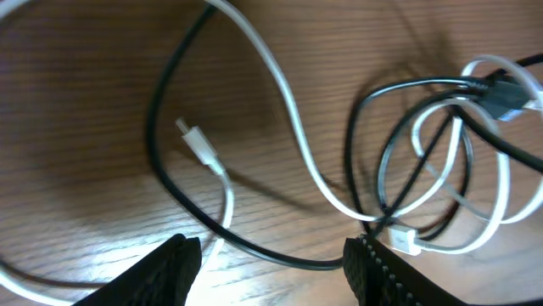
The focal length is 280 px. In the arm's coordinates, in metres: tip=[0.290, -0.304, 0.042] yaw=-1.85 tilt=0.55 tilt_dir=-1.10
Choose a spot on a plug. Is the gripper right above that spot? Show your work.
Plug: at (402, 234)
Going straight down, the gripper lands at: (231, 211)
Gap right in the image ≈ 0.103 m
Gap up in the image ≈ -0.021 m
Image right, in the arm's axes = (cos(yaw), sin(yaw)) = (cos(-1.85), sin(-1.85)) = (-0.276, -0.961)
Image up, in the arm's axes = (-sin(yaw), cos(yaw)) = (0.961, -0.276)
Move = gap right * image right + gap up * image up = 0.103 * (-0.276, -0.961) + (-0.021) * (0.961, -0.276) = (-0.049, -0.093) m
Goal = tip + move = (0.290, -0.304) + (-0.049, -0.093) = (0.241, -0.397) m
Length of the move = sqrt((-0.049)^2 + (-0.093)^2) = 0.105 m
Lined up (within 0.02 m)? 0.105 >= 0.02, so no
